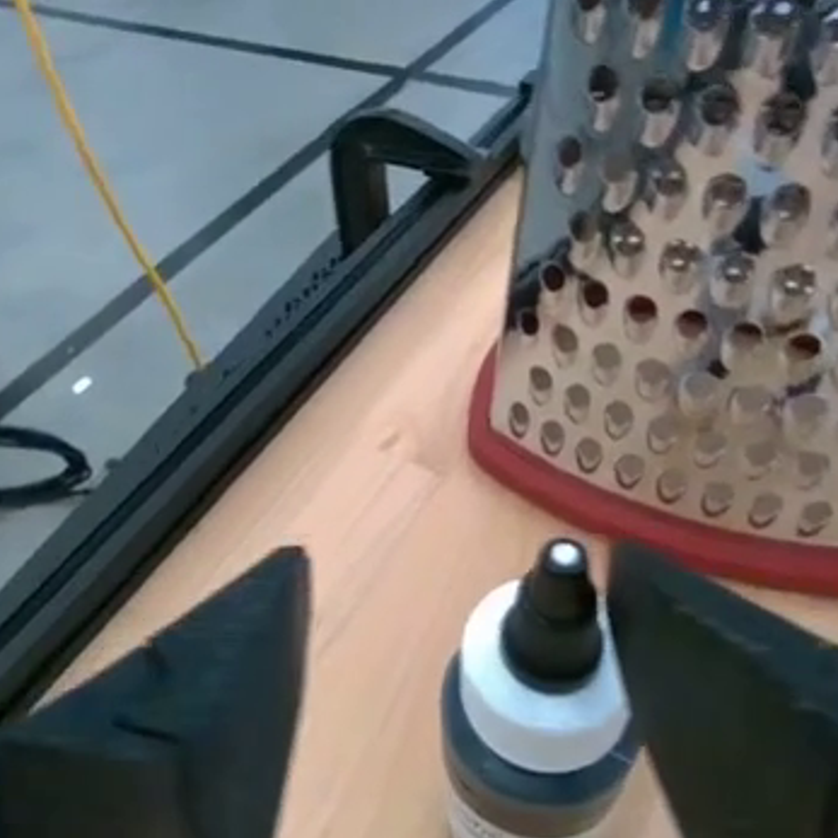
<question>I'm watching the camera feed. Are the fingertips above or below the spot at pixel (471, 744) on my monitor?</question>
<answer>In the camera image, the fingertips are above the spot at pixel (471, 744).</answer>
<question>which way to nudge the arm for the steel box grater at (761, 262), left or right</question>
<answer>Right, as far as I can tell.</answer>
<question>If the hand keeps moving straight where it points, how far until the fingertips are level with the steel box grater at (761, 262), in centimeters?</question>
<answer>I'd say 8.1 centimeters.</answer>
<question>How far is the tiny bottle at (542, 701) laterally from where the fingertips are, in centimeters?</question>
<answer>1.4 centimeters to the right.</answer>
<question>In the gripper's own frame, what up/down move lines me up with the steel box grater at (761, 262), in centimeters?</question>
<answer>Move 3.2 centimeters up.</answer>
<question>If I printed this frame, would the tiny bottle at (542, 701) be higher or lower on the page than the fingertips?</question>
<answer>In the frame, the tiny bottle at (542, 701) appears lower than the fingertips.</answer>
